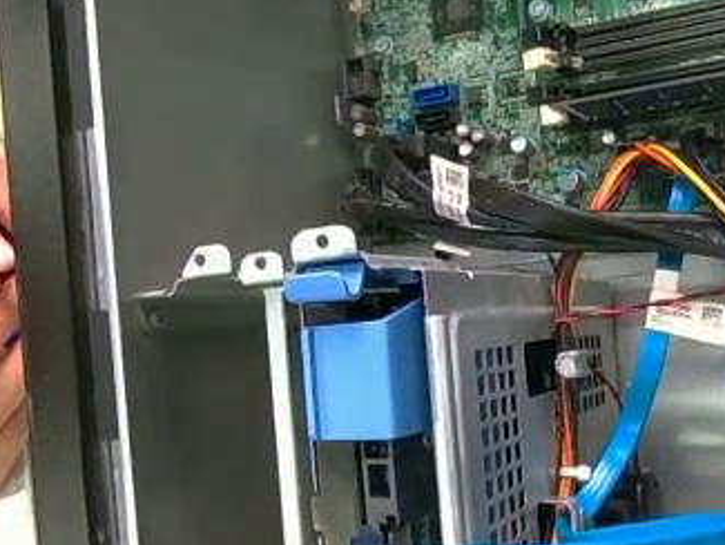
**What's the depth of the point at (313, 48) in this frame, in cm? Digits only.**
34.4

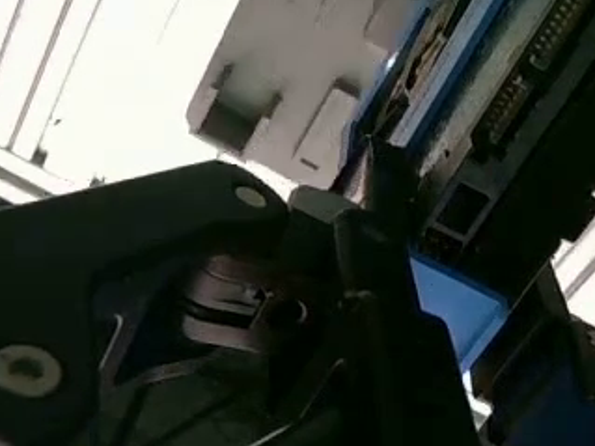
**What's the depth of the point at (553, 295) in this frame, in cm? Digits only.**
12.8

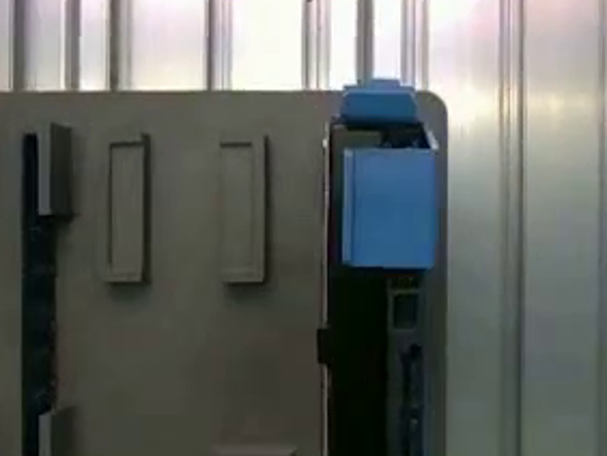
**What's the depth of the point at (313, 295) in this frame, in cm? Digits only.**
34.0

